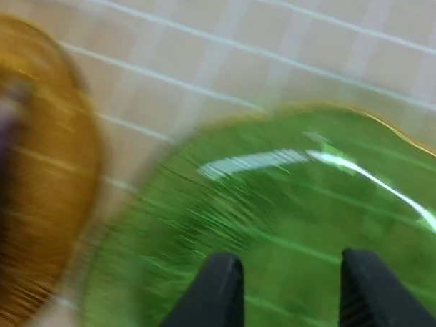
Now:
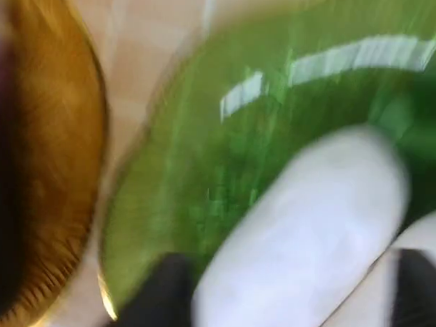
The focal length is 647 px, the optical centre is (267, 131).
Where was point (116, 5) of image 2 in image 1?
[110, 109]
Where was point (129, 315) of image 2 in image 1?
on the gripper
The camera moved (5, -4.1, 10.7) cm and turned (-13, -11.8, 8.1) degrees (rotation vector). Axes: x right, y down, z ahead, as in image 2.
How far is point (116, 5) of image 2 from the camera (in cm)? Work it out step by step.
In image 1: (110, 109)
Lens distortion: small
Without the rotation = (110, 109) rotated by (13, 11.8, -8.1) degrees = (232, -26)
Parallax in x = 232 - 116 = 116 px
Pixels from centre = 232 - 267 = -35 px
Depth = (focal length * move right - pixels from centre * move ahead) / parallax = (647 * 5 - (-35) * 10.7) / 116 = (3235 - (-374.5)) / 116 = 3609.5 / 116 = 31.1 cm
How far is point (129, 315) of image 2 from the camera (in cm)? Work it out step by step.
In image 1: it moves with the camera, so can't triangulate
Depth by eye: about 9.2 cm
